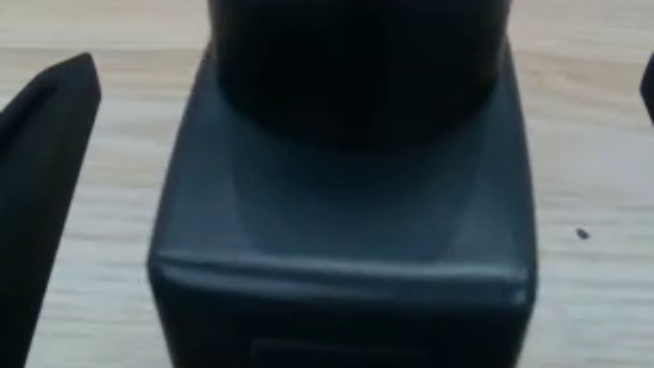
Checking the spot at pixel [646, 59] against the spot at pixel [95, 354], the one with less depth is the spot at pixel [95, 354].
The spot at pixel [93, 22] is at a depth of 309 millimeters.
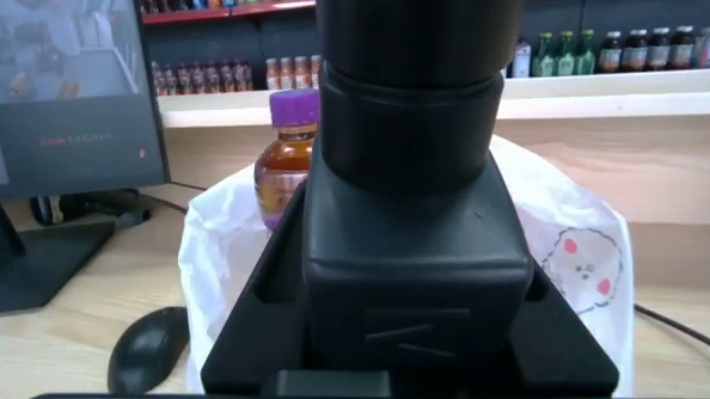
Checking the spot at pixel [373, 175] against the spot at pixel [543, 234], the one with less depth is the spot at pixel [373, 175].
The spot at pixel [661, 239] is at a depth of 468 millimeters.
